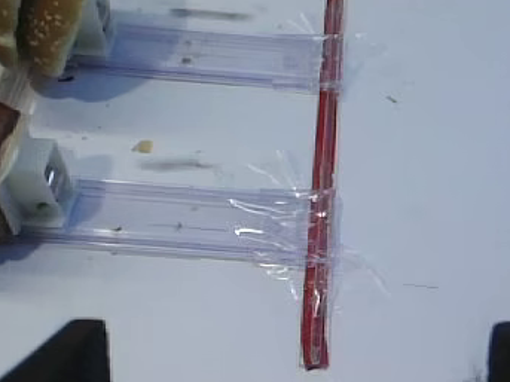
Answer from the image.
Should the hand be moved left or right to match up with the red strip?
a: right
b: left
a: right
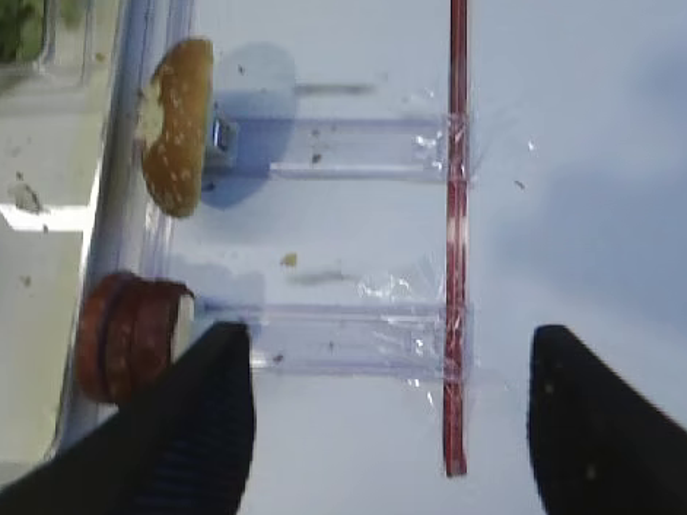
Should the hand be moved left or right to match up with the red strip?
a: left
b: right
b: right
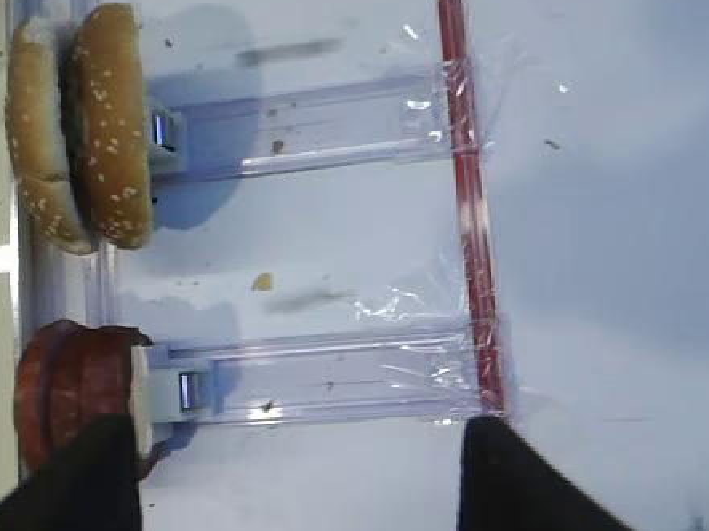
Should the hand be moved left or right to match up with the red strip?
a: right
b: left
a: right
